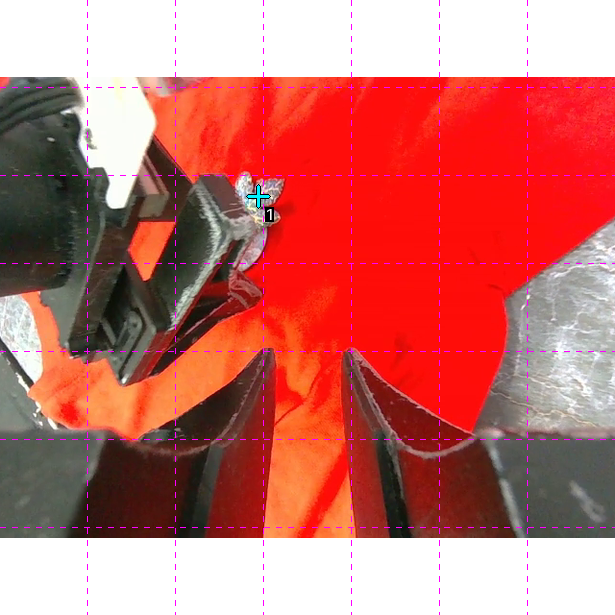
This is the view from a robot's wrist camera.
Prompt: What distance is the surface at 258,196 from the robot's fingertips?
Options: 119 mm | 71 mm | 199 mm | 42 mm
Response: 119 mm

